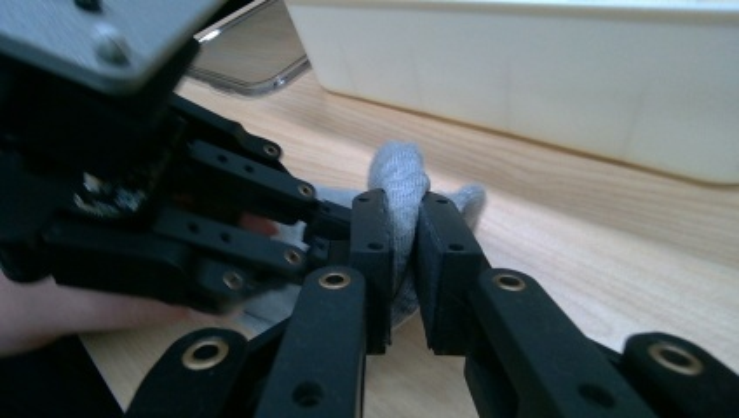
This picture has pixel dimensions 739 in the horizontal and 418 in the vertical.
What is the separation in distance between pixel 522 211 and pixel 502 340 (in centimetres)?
13.2

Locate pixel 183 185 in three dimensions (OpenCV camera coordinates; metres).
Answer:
(-0.068, -0.008, 0.138)

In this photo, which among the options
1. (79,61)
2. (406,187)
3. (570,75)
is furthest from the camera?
(570,75)

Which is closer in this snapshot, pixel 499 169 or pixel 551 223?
pixel 551 223

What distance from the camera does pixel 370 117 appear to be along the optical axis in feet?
0.862

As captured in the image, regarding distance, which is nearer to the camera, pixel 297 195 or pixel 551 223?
pixel 297 195

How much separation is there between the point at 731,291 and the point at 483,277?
0.125 metres

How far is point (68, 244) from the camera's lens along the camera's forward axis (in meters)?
0.095

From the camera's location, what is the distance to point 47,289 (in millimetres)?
113

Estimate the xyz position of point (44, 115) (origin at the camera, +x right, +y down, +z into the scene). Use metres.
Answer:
(-0.071, -0.020, 0.082)

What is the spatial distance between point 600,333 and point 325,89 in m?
0.250

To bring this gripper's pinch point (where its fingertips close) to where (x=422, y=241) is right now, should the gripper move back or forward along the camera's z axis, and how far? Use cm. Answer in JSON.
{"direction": "back", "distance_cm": 1.9}

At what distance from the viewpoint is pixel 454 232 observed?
0.276 feet

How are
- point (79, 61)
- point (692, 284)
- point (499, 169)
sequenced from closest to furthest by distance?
point (79, 61)
point (692, 284)
point (499, 169)

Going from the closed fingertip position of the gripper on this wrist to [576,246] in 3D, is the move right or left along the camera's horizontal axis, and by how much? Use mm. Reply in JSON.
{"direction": "right", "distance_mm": 80}

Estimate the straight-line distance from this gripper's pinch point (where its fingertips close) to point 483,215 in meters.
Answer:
0.086

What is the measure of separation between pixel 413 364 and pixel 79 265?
11.3cm

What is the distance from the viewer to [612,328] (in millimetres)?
136

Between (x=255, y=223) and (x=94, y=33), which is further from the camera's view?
(x=255, y=223)

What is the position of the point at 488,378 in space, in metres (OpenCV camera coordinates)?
(0.022, 0.031, 0.069)

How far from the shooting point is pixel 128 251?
10.1cm

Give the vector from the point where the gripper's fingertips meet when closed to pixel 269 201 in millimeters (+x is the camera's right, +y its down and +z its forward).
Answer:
(-48, -9, 36)

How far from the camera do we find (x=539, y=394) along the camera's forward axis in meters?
0.049

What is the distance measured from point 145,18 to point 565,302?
165 mm

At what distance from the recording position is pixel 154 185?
0.374ft

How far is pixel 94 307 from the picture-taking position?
118 mm

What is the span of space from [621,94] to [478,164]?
72 millimetres
